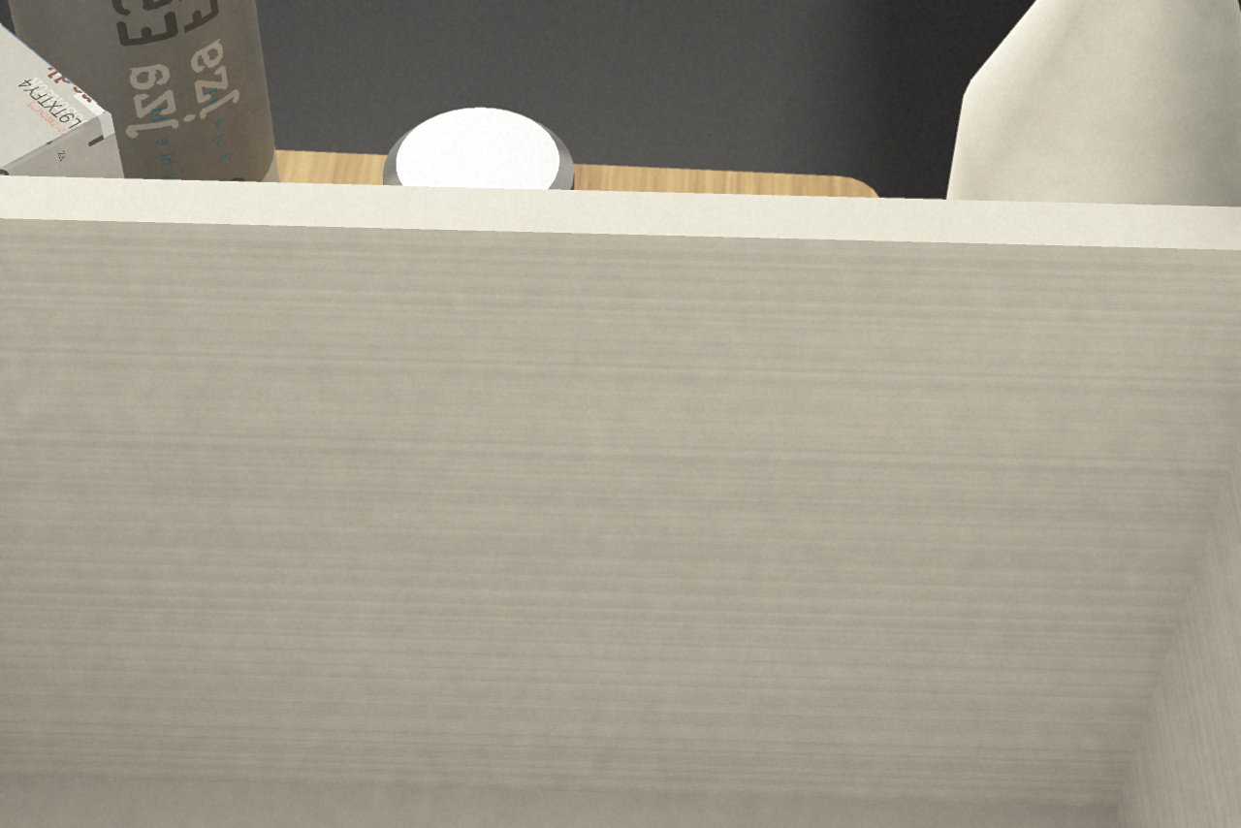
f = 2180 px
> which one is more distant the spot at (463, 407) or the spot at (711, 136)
The spot at (711, 136).
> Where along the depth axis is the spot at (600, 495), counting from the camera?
522 mm.
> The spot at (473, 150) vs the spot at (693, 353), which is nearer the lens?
The spot at (693, 353).
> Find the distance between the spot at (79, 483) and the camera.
524 mm.
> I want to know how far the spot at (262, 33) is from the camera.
2105 mm.
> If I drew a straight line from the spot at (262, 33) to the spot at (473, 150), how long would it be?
1558 mm.
